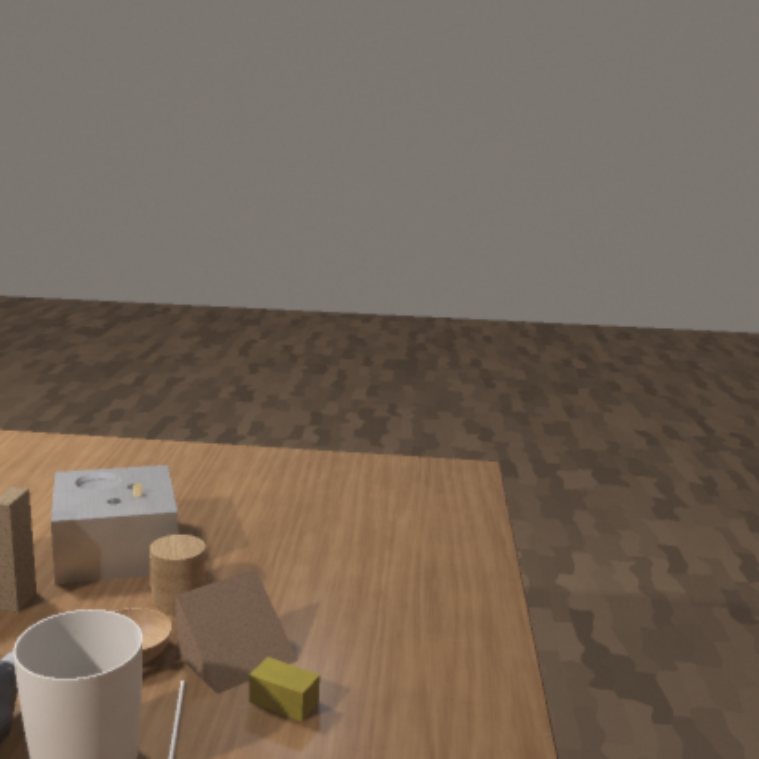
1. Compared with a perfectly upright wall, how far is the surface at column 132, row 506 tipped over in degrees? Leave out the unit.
89
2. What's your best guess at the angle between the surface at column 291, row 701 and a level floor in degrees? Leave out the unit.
89
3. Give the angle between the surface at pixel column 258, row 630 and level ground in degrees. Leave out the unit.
41
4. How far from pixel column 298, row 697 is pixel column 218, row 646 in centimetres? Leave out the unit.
10
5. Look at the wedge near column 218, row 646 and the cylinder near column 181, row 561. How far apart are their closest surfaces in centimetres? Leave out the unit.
6
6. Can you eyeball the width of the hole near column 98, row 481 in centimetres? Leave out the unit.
5
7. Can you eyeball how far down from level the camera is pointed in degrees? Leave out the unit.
17
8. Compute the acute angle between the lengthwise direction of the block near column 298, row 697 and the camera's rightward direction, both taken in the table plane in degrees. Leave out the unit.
25
